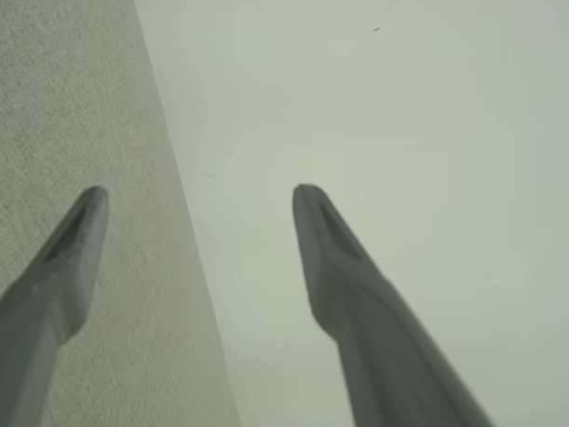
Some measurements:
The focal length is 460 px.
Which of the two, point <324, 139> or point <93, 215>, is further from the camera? point <324, 139>
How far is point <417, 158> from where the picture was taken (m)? approximately 0.686 m
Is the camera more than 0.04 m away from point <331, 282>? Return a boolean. true
